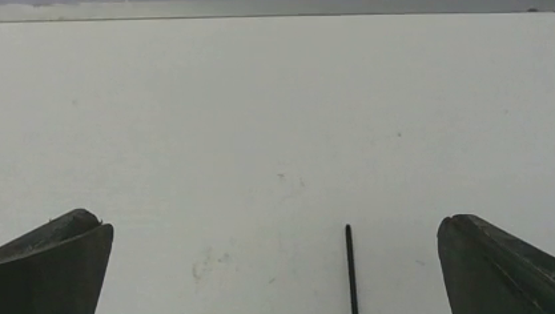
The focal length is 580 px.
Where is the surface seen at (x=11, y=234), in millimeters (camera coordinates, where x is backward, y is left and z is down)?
(-410, 189, 55)

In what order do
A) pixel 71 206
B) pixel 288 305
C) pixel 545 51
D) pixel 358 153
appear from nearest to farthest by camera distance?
1. pixel 288 305
2. pixel 71 206
3. pixel 358 153
4. pixel 545 51

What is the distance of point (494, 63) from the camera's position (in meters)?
0.51

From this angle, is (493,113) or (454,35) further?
(454,35)

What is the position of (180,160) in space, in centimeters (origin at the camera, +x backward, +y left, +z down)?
(-44.6, 7.5, 0.3)

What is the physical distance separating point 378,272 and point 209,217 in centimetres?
12.7

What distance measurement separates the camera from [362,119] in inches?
18.53

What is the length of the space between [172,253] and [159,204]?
40 mm

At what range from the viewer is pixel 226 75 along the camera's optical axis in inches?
19.28

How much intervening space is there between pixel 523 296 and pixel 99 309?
337mm

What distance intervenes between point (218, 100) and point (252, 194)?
91mm

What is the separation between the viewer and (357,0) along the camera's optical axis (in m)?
0.54

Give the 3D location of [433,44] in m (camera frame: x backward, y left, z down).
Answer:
(-0.515, -0.140, -0.101)

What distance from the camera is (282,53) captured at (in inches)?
19.81

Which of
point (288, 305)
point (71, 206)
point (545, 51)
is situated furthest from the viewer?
point (545, 51)

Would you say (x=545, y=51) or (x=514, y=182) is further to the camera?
(x=545, y=51)

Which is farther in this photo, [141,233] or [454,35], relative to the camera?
[454,35]

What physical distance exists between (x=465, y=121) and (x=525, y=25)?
133 mm

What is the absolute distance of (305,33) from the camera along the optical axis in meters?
0.52

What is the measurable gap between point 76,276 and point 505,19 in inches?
19.77

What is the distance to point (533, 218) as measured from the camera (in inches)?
16.85

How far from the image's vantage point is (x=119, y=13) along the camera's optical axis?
0.52 m

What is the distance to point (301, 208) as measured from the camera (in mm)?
427
